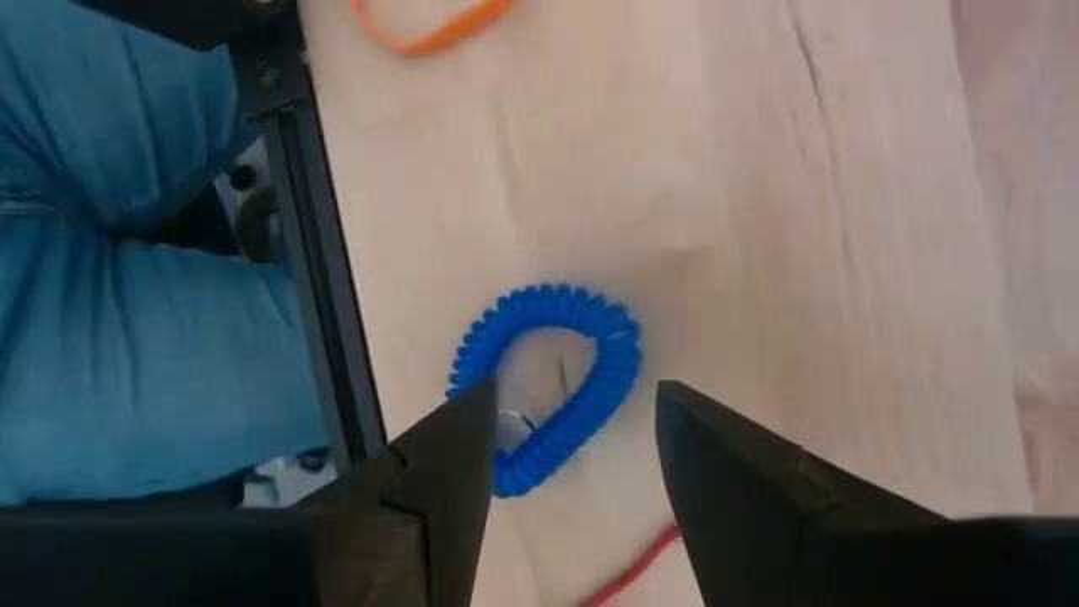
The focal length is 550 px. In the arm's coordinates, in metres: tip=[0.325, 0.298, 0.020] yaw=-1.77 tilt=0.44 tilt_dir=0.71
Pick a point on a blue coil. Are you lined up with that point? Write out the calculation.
Blue coil: at (563, 306)
Going straight down, the gripper lands at: (611, 378)
Offset right in the picture ≈ -0.013 m
Offset up in the picture ≈ 0.017 m
Picture right, in the arm's axes = (cos(yaw), sin(yaw)) = (cos(-1.77), sin(-1.77)) = (-0.198, -0.980)
Picture up, in the arm's axes = (-sin(yaw), cos(yaw)) = (0.980, -0.198)
Move = offset right * picture right + offset up * picture up = -0.013 * (-0.198, -0.980) + 0.017 * (0.980, -0.198) = (0.019, 0.009) m
Goal = tip + move = (0.325, 0.298) + (0.019, 0.009) = (0.344, 0.307) m
Length of the move = sqrt(0.019^2 + 0.009^2) = 0.021 m
Lined up (within 0.02 m)? 0.021 >= 0.02, so no
